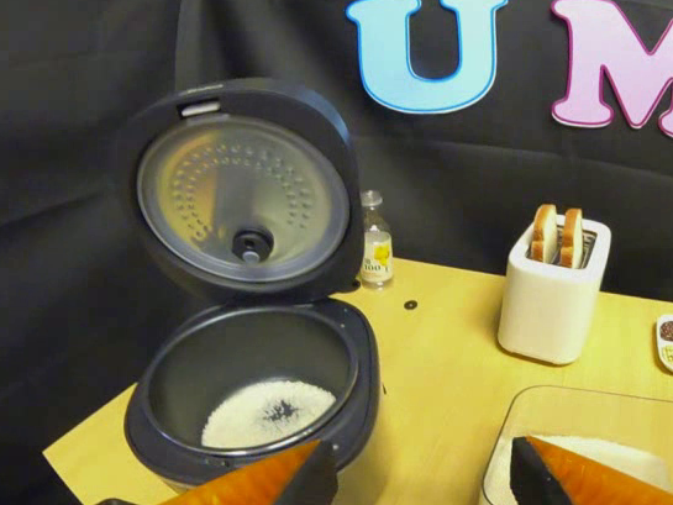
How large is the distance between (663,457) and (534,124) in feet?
2.14

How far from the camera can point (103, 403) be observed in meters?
0.82

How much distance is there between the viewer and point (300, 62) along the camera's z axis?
816 mm

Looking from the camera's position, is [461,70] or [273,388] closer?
[273,388]

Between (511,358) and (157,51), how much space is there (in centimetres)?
112.4

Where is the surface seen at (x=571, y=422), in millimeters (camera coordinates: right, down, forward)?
(229, 199, 314)

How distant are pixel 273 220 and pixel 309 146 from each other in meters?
0.10

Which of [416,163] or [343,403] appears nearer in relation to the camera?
[343,403]

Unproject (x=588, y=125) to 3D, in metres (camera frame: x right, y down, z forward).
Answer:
(0.439, -0.273, 0.573)

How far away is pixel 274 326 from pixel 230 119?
25.0 centimetres

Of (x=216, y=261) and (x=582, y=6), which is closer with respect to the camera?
(x=216, y=261)

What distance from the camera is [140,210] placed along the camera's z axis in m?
0.36

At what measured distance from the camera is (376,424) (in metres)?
0.28

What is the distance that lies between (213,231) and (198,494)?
328 mm

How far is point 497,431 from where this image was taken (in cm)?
39.0

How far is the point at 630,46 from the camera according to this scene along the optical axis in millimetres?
459

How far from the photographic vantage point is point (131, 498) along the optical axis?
0.33m

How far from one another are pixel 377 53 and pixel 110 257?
2.610 ft

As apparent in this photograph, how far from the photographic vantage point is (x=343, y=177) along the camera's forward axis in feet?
1.06

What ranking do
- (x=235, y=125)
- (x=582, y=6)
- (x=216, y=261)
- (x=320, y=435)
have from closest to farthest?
(x=320, y=435) → (x=235, y=125) → (x=216, y=261) → (x=582, y=6)

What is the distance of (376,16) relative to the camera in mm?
687

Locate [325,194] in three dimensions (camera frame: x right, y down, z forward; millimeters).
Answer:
(-11, -58, 349)

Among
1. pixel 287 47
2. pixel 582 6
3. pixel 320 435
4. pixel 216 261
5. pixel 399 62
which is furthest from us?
pixel 287 47
